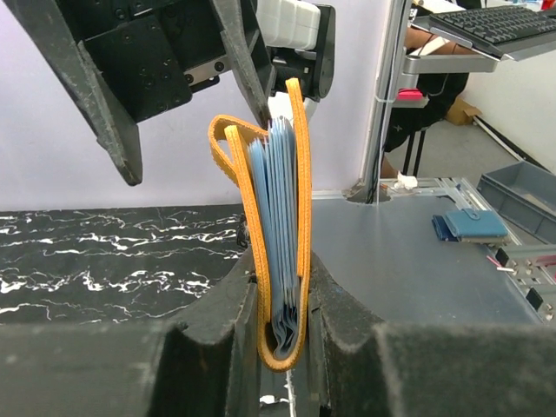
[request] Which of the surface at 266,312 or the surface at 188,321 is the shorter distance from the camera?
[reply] surface at 188,321
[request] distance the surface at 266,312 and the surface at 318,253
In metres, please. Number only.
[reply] 0.649
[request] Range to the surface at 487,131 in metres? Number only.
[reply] 3.170
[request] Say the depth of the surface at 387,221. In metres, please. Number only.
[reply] 0.836
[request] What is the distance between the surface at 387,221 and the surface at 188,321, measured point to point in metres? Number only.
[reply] 0.803
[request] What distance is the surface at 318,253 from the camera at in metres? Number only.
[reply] 0.748
